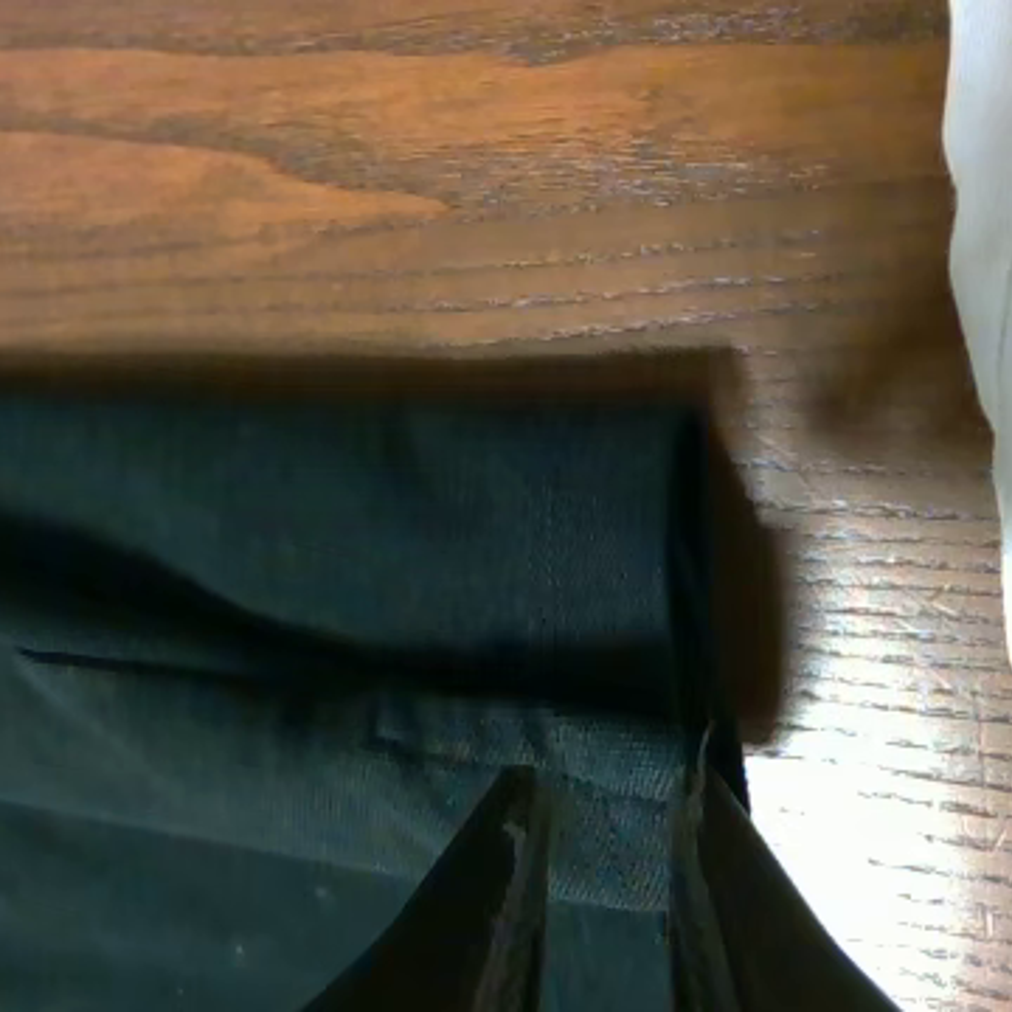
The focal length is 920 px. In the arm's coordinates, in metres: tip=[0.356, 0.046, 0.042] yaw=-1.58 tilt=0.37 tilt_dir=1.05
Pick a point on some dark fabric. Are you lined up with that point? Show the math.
Dark fabric: at (153, 645)
Where the gripper would land: (713, 656)
Error right in the image ≈ -0.106 m
Error up in the image ≈ -0.012 m
Image right, in the arm's axes = (cos(yaw), sin(yaw)) = (cos(-1.58), sin(-1.58)) = (-0.009, -1.000)
Image up, in the arm's axes = (-sin(yaw), cos(yaw)) = (1.000, -0.009)
Move = error right × image right + error up × image up = -0.106 × (-0.009, -1.000) + (-0.012) × (1.000, -0.009) = (-0.011, 0.106) m
Target = tip + move = (0.356, 0.046) + (-0.011, 0.106) = (0.345, 0.152) m
Distance to move = √((-0.011)² + 0.106²) = 0.107 m
Lined up (within 0.02 m)? 0.107 ≥ 0.02, so no
